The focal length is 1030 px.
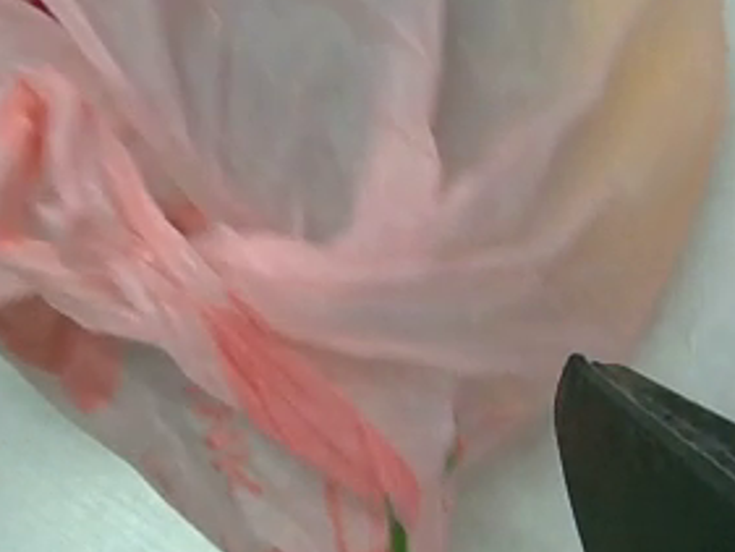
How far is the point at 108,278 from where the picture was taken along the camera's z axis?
258mm

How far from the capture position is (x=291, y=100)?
29.9 cm

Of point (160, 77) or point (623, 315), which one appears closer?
point (160, 77)

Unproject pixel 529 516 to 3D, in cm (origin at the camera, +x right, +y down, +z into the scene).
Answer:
(5.9, 8.9, 39.3)

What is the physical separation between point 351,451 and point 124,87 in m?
0.12

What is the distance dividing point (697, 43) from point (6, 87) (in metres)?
0.23

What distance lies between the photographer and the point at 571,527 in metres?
0.39

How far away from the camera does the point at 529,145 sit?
0.31 meters

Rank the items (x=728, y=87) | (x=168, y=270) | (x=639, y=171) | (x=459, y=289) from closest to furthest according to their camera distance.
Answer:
1. (x=168, y=270)
2. (x=459, y=289)
3. (x=639, y=171)
4. (x=728, y=87)

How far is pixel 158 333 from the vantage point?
0.25 m

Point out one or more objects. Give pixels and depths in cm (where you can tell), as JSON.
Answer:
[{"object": "ropy strand", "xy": [194, 270]}, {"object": "bag", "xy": [296, 85], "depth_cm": 30.1}]

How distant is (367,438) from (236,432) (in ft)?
0.20

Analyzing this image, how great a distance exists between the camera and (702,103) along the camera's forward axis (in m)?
0.36

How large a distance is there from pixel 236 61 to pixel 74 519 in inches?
8.73

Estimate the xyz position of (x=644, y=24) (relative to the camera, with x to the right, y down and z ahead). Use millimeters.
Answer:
(90, -83, 344)

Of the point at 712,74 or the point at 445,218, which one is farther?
the point at 712,74

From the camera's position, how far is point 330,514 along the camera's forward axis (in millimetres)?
309

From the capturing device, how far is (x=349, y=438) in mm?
275
